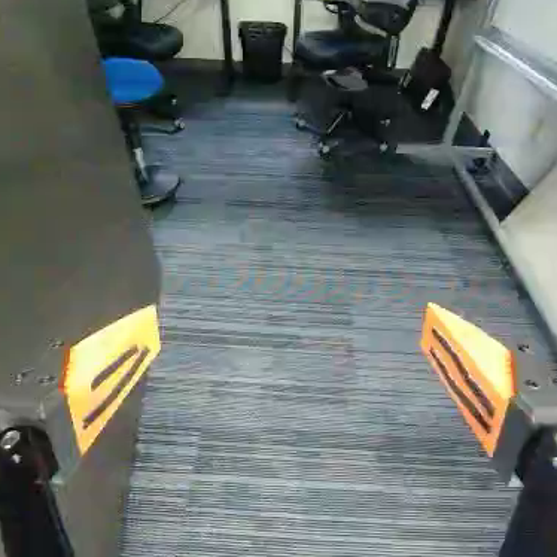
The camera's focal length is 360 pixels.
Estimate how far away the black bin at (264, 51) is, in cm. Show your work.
Real size ≈ 31.0 cm
Edges: (243, 50), (281, 53)
Size in the image = √((281 − 243)² + (53 − 50)²) = 38 px
Depth = focal length × real size / size in the image = 360 × 31.0 / 38 = 293.7 cm
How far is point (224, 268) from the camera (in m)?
1.39
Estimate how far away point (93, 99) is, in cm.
74.7
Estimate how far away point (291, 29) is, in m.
2.90
